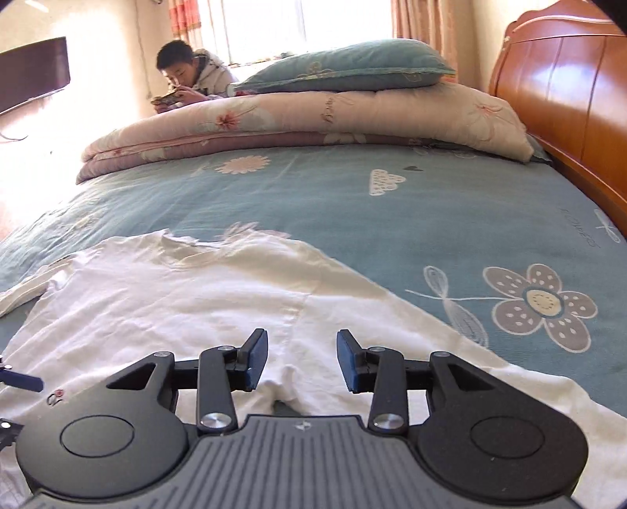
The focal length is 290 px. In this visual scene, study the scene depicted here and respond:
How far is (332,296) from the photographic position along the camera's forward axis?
11.48 inches

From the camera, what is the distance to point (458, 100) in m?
0.632

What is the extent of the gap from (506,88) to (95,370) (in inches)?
61.22

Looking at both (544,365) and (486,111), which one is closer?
(544,365)

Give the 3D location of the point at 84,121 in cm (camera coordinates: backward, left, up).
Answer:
(-150.3, 162.5, 109.3)

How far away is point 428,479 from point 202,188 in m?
0.672

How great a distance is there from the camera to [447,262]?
32.5 centimetres

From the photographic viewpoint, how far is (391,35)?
159.1 cm

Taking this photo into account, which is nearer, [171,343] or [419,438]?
[419,438]

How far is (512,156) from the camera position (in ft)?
1.958

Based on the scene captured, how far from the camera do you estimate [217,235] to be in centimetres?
44.3

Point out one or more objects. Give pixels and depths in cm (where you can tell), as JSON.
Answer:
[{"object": "folded floral quilt", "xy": [314, 121], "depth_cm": 74.7}, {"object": "wooden headboard", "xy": [568, 94]}, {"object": "blue pillow", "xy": [345, 71], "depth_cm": 71.8}, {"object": "boy", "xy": [188, 78], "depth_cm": 109.3}]

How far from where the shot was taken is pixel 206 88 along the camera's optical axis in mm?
1161

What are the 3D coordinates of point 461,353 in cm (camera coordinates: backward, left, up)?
(-21.6, -13.5, -7.3)

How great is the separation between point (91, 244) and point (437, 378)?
0.649m

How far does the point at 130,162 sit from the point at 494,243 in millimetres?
1275

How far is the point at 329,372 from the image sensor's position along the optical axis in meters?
0.219

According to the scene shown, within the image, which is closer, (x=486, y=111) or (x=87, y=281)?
(x=87, y=281)
